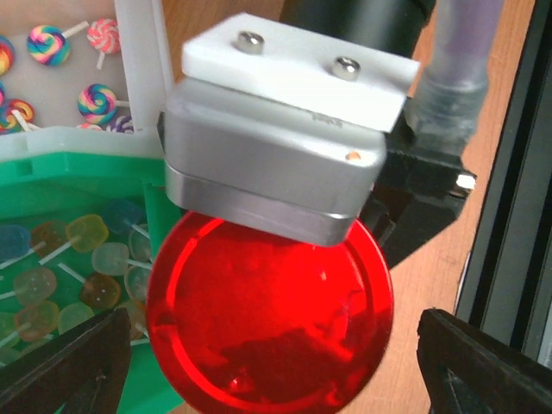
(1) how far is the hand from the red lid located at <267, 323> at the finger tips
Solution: Around 11 mm to the red lid located at <267, 323>.
